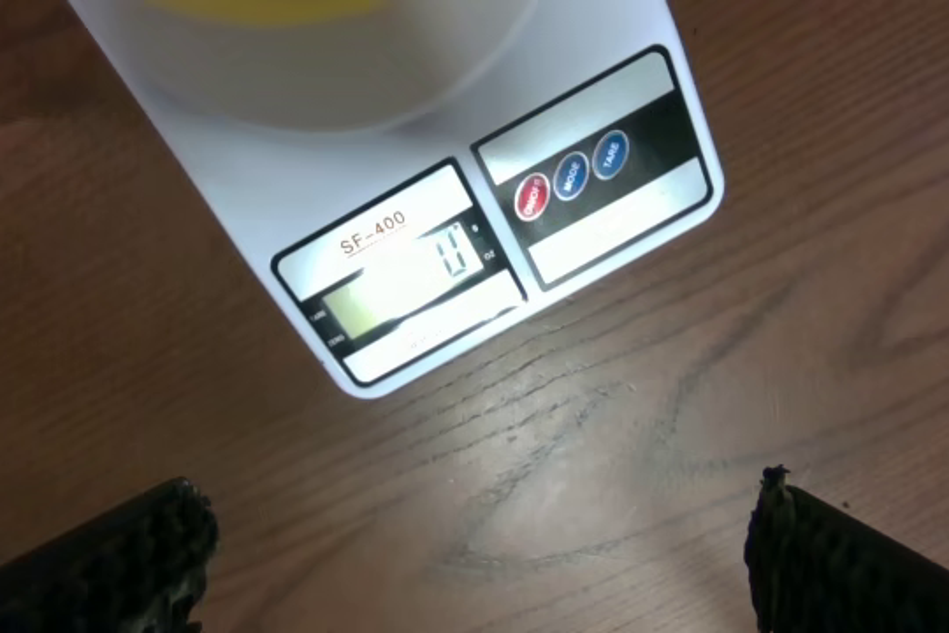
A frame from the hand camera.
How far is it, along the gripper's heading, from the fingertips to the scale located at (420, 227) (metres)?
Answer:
It's 0.106 m.
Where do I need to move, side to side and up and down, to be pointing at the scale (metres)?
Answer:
The move is 0.020 m left and 0.017 m up.
